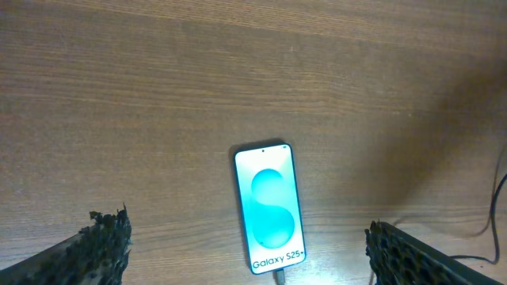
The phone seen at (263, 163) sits 224 mm from the gripper's fingertips.
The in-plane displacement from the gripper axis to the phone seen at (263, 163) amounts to 12 mm right and 91 mm down.
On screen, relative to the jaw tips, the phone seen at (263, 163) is higher.
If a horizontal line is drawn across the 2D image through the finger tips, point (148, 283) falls below it.
